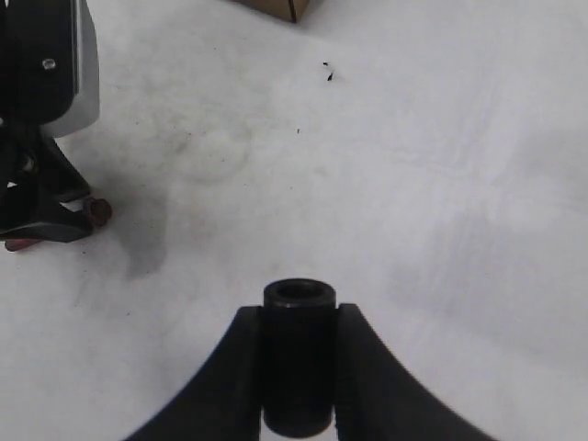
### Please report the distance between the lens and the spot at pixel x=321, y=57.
Roughly 0.29 m.

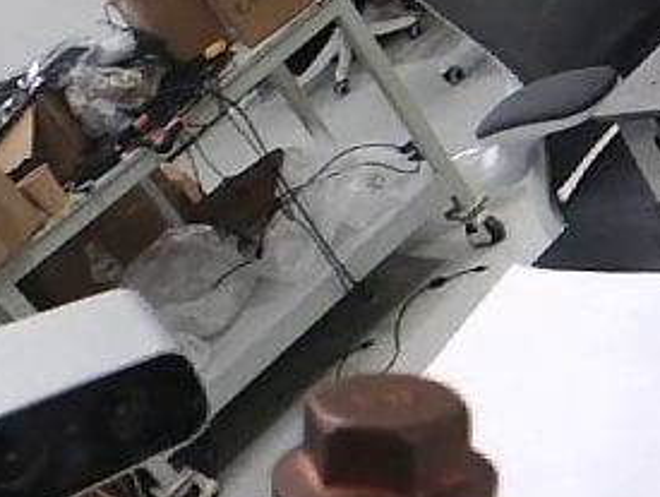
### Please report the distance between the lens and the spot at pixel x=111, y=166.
Roughly 2.33 m.

